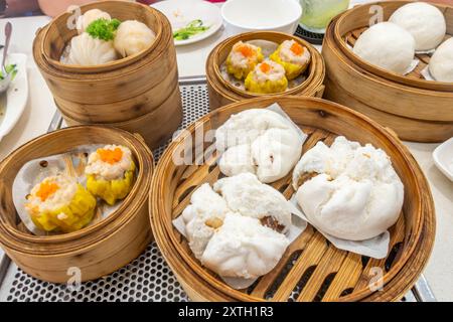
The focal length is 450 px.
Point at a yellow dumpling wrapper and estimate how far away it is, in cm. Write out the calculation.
Position in the image: (67, 213)
Edges: (37, 226), (95, 202)
Apparent size = √((95 − 37)² + (226 − 202)²) = 63 px
Real size ≈ 4.4 cm
Depth = focal length × real size / apparent size = 450 × 4.4 / 63 = 31.4 cm
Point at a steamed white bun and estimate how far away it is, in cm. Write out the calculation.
Position in the image: (349, 189)
Edges: (299, 161), (397, 217)
Apparent size = √((397 − 299)² + (217 − 161)²) = 113 px
Real size ≈ 7.6 cm
Depth = focal length × real size / apparent size = 450 × 7.6 / 113 = 30.3 cm
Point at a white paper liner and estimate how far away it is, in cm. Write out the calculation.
Position in the image: (289, 234)
Edges: (184, 236), (306, 226)
Apparent size = √((306 − 184)² + (236 − 226)²) = 122 px
Real size ≈ 8.5 cm
Depth = focal length × real size / apparent size = 450 × 8.5 / 122 = 31.4 cm
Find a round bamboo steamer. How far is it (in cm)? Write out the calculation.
Position in the image: (311, 245)
Edges: (150, 198), (434, 230)
Apparent size = √((434 − 150)² + (230 − 198)²) = 286 px
Real size ≈ 18.9 cm
Depth = focal length × real size / apparent size = 450 × 18.9 / 286 = 29.7 cm
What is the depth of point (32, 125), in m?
0.456
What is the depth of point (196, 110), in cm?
45.7
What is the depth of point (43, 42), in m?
0.358
